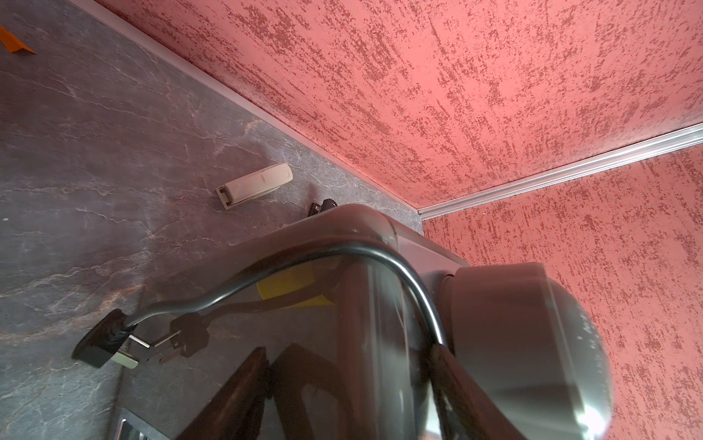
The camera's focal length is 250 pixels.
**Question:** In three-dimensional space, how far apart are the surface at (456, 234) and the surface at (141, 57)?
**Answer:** 89.5 cm or so.

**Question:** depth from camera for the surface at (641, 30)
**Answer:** The surface at (641, 30) sits about 33.9 cm away.

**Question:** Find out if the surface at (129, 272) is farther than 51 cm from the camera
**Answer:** no

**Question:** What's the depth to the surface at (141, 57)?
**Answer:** Close to 29.3 cm.

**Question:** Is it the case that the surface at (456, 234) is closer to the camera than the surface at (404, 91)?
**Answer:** no

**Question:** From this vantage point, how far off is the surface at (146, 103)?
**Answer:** Estimated at 28.6 cm.

